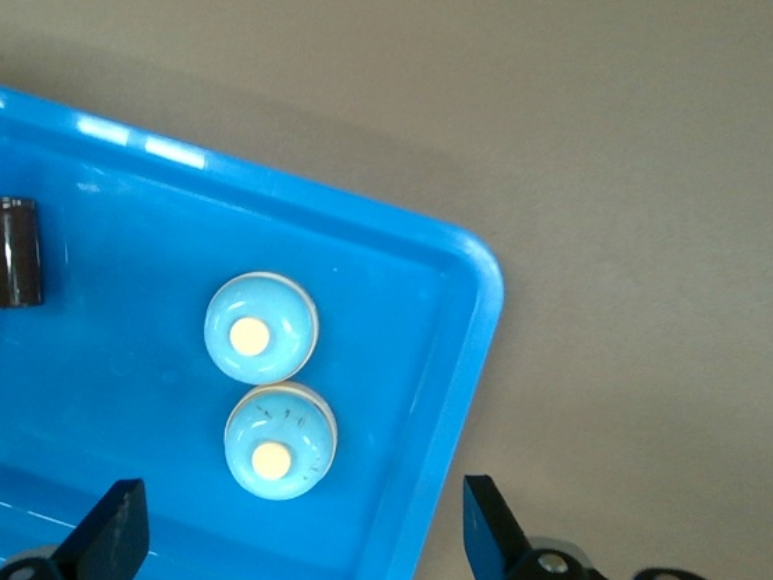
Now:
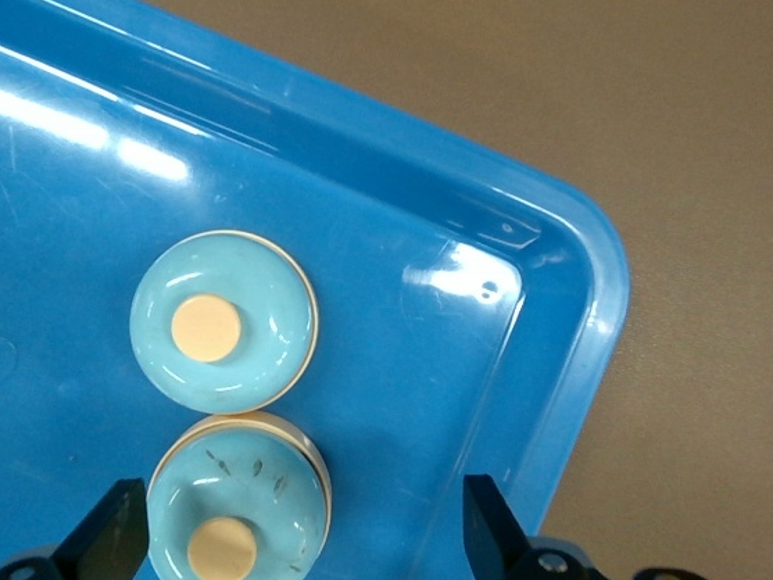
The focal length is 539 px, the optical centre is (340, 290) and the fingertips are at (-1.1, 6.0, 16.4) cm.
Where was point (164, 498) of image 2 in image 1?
[236, 434]
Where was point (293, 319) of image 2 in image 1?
[299, 326]
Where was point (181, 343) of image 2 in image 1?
[235, 345]
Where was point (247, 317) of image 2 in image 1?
[272, 328]
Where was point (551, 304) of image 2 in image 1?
[459, 299]
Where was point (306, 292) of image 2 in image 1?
[306, 307]
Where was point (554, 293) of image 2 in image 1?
[461, 292]
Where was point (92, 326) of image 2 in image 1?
[179, 336]
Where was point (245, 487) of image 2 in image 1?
[281, 424]
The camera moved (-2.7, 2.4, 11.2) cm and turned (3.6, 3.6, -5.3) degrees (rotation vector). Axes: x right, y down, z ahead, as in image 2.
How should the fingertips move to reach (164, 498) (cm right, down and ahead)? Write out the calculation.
In image 1: (236, 434)
Lens distortion: small
Corrected for the turn = (236, 434) rotated by (-3.6, -3.6, 5.3) degrees = (183, 461)
Disparity in y = 461 - 498 = -37 px
Pixels from centre = 461 - 290 = 171 px
Depth = (focal length × move down - pixels from centre × move ahead) / disparity = (539 × 2.4 - 171 × 11.2) / (-37) = (1293.6 - 1915.2) / (-37) = -621.6 / (-37) = 16.8 cm
Right of the camera = (x - centre x) × depth / focal length = (164 - 340) × 16.8 / 539 = -5.5 cm
Down from the camera = (y - centre y) × depth / focal length = (498 - 290) × 16.8 / 539 = 6.5 cm
Offset = (right, down, depth) - fingertips = (-5.5, 6.5, 16.8) - (-1.1, 6.0, 16.4) = (-4.4, 0.5, 0.4) cm
Would closing now pinch that exact spot? maybe
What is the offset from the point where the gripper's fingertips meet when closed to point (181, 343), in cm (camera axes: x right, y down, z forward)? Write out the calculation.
In image 1: (235, 345)
Lens distortion: small
Corrected for the turn = (235, 345) rotated by (-3.6, -3.6, 5.3) degrees = (192, 369)
Disparity in y = 369 - 343 = 26 px
Pixels from centre = 369 - 290 = 79 px
Depth = (focal length × move down - pixels from centre × move ahead) / disparity = (539 × 2.4 - 79 × 11.2) / 26 = (1293.6 - 884.8) / 26 = 408.8 / 26 = 15.7 cm
Right of the camera = (x - centre x) × depth / focal length = (181 - 340) × 15.7 / 539 = -4.6 cm
Down from the camera = (y - centre y) × depth / focal length = (343 - 290) × 15.7 / 539 = 1.5 cm
Offset = (right, down, depth) - fingertips = (-4.6, 1.5, 15.7) - (-1.1, 6.0, 16.4) = (-3.5, -4.5, -0.7) cm
Would closing now pinch that exact spot? no
